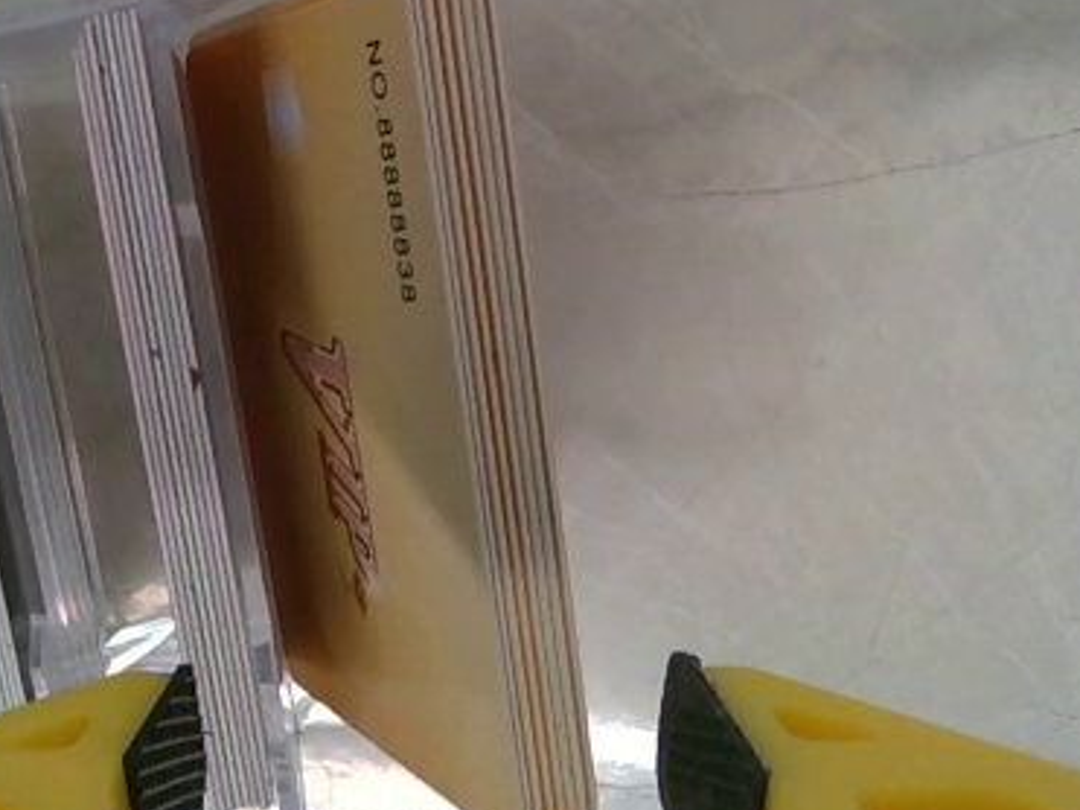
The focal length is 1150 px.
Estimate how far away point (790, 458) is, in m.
0.172
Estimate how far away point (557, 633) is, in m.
0.111
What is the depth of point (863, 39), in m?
0.160
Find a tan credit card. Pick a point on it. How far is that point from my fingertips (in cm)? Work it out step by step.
Where the fingertips would meet: at (429, 730), depth ~ 9.3 cm
Tan credit card: at (304, 88), depth ~ 11.4 cm
Forward = object depth - fingertip depth = 11.4 - 9.3 = 2.1 cm
Right of the fingertips ~ -1.2 cm
Down from the fingertips ~ -5.6 cm
Distance = sqrt(forward**2 + right**2 + down**2) = sqrt(2.1**2 + (-1.2)**2 + (-5.6)**2) = 6.1 cm
